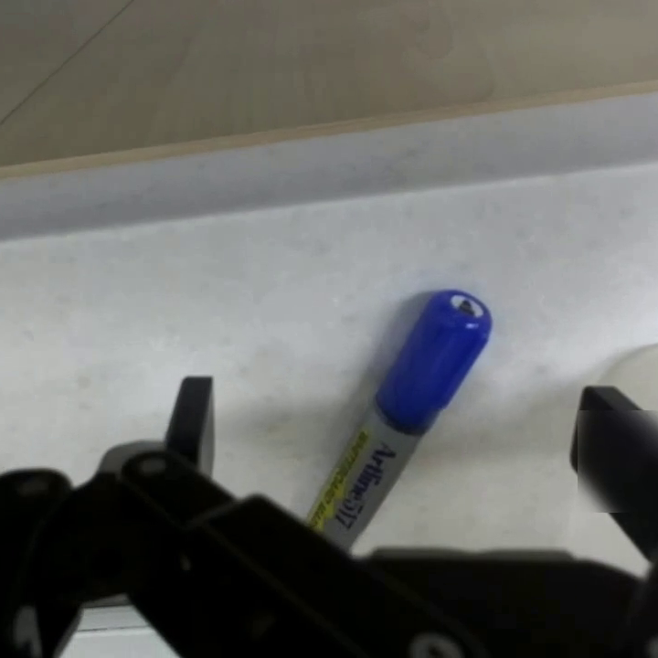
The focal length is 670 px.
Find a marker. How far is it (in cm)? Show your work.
Pixel: (452, 327)
Endpoints: (373, 401), (426, 433)
Size in pixels = sqrt((426 - 373)**2 + (433 - 401)**2) = 62 px
Physical size ~ 1.6 cm
Depth = focal length * physical size / size in pixels = 670 * 1.6 / 62 = 17.3 cm
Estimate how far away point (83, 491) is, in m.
0.116
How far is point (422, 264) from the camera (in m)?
0.172
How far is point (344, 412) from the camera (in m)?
0.203
